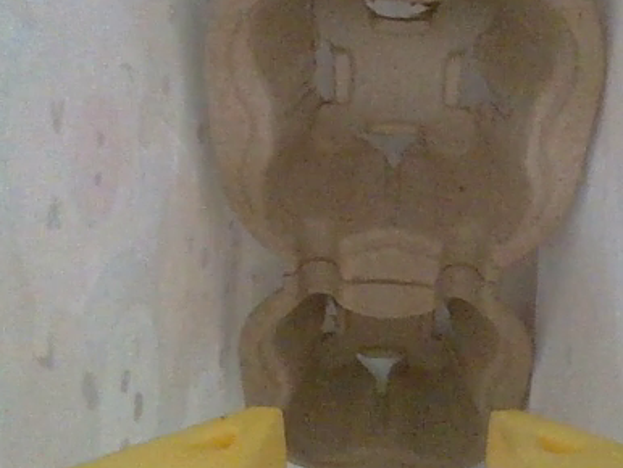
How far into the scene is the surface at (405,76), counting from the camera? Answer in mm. about 137 mm
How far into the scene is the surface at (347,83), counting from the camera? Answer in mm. about 138 mm
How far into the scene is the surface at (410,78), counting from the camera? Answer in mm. about 137 mm
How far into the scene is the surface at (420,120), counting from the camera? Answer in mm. about 139 mm
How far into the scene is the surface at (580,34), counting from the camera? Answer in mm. about 110 mm
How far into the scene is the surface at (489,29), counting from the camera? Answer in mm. about 131 mm
